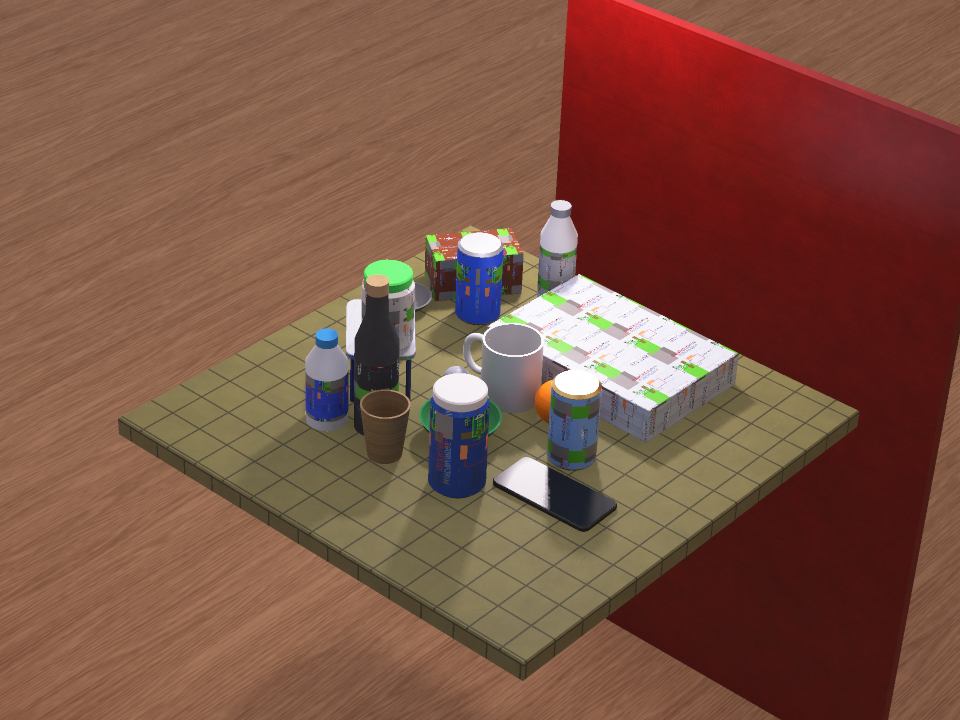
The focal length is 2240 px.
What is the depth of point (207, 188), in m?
5.25
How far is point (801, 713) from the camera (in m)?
3.77
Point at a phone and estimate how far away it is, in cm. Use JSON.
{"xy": [555, 494], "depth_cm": 290.7}
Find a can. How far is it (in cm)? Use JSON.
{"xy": [574, 420], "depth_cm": 291.5}
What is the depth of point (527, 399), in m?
3.06
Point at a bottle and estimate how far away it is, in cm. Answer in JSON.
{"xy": [557, 248], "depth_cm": 323.9}
